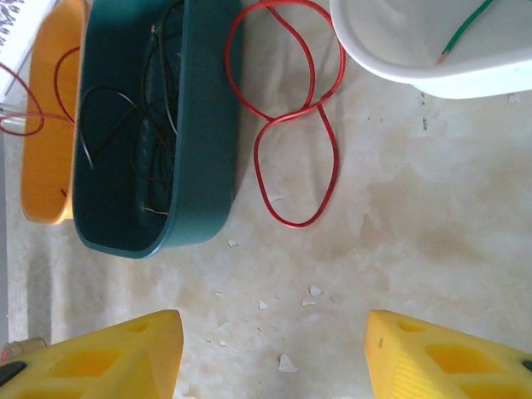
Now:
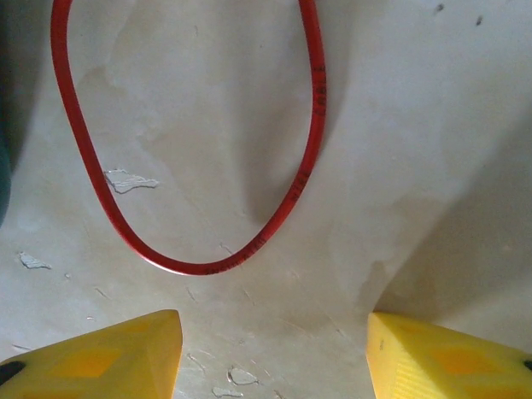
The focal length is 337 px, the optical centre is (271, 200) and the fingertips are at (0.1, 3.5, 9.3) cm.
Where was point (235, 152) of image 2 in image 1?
[310, 179]
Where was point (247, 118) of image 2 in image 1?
[313, 166]
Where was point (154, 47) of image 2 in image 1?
[284, 148]
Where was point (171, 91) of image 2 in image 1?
[288, 162]
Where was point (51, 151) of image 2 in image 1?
[246, 192]
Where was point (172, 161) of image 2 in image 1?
[288, 187]
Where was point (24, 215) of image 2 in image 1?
[233, 221]
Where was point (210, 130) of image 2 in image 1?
[301, 172]
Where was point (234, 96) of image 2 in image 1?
[309, 159]
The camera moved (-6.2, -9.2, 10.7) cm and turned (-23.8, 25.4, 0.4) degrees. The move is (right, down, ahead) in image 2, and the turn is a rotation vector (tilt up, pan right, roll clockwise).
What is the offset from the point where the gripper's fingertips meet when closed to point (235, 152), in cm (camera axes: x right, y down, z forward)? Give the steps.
Same point in image 1: (310, 179)
Lens distortion: small
With the camera's turn undone = (310, 179) rotated by (23.8, -25.4, -0.4) degrees = (148, 18)
Parallax in y = 18 - 152 = -134 px
Pixels from centre = 18 - 200 = -182 px
Depth = (focal length * move down - pixels from centre * move ahead) / parallax = (337 * (-9.2) - (-182) * 10.7) / (-134) = (-3100.4 - (-1947.4)) / (-134) = -1153 / (-134) = 8.6 cm
Right of the camera = (x - centre x) * depth / focal length = (235 - 271) * 8.6 / 337 = -0.9 cm
Down from the camera = (y - centre y) * depth / focal length = (152 - 200) * 8.6 / 337 = -1.2 cm
Offset = (right, down, depth) - fingertips = (-0.9, -1.2, 8.6) - (0.1, 3.5, 9.3) = (-1.0, -4.7, -0.7) cm
Between the fingers? no
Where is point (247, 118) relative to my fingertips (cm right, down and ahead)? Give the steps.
Same point in image 1: (313, 166)
Lens distortion: small
With the camera's turn undone = (313, 166) rotated by (23.8, -25.4, -0.4) degrees = (151, 1)
Parallax in y = 1 - 118 = -117 px
Pixels from centre = 1 - 200 = -199 px
Depth = (focal length * move down - pixels from centre * move ahead) / parallax = (337 * (-9.2) - (-199) * 10.7) / (-117) = (-3100.4 - (-2129.3)) / (-117) = -971.1 / (-117) = 8.3 cm
Right of the camera = (x - centre x) * depth / focal length = (247 - 271) * 8.3 / 337 = -0.6 cm
Down from the camera = (y - centre y) * depth / focal length = (118 - 200) * 8.3 / 337 = -2.0 cm
Offset = (right, down, depth) - fingertips = (-0.6, -2.0, 8.3) - (0.1, 3.5, 9.3) = (-0.7, -5.5, -1.0) cm
Between the fingers? no
